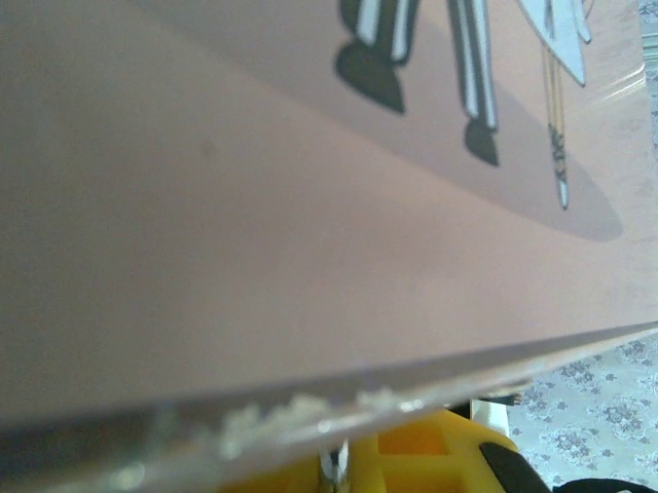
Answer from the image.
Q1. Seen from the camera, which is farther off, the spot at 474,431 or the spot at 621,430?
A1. the spot at 621,430

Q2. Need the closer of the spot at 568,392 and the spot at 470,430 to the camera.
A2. the spot at 470,430

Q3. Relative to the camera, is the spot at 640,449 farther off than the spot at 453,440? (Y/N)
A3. Y

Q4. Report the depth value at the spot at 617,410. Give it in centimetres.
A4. 59.4 cm

